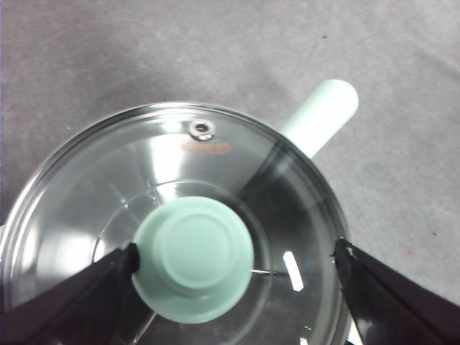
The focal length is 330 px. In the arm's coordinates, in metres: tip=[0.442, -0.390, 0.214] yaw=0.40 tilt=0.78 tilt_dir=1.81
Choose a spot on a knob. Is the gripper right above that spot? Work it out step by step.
Knob: pixel (192, 258)
Going straight down, the gripper lands at: (238, 251)
Offset right in the image ~ -0.017 m
Offset up in the image ~ -0.004 m
Image right, in the arm's axes = (cos(yaw), sin(yaw)) = (cos(0.40), sin(0.40)) = (0.921, 0.389)
Image up, in the arm's axes = (-sin(yaw), cos(yaw)) = (-0.389, 0.921)
Move = offset right * image right + offset up * image up = -0.017 * (0.921, 0.389) + (-0.004) * (-0.389, 0.921) = (-0.014, -0.010) m
Goal = tip + move = (0.442, -0.390) + (-0.014, -0.010) = (0.428, -0.400) m
Distance to move = sqrt((-0.014)**2 + (-0.010)**2) = 0.017 m
Lined up (within 0.02 m)? 0.017 < 0.02, so yes
